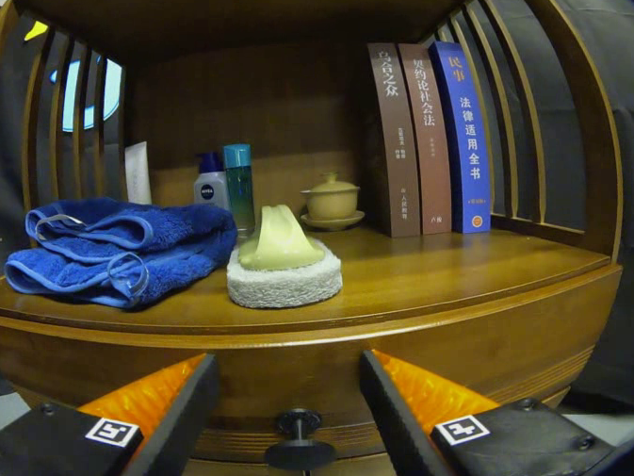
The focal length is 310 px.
1. For my depth test, please say which of the smooth wooden worktop at 454,273 and the small lidded cup at 330,201 is the farther object.
The small lidded cup.
2. Find the depth of the slim teal bottle at 239,186.
40.6 centimetres.
3. dist the slim teal bottle at 239,186 to the small lidded cup at 330,201?
12.6 centimetres.
4. Camera-to-point 507,302 range?
15.5 centimetres.
5. Estimate how far from the lens point 251,29 is.
37.3 centimetres.
6. Measure point 251,29 to the smooth wooden worktop at 454,273, straight line.
48.2 centimetres.
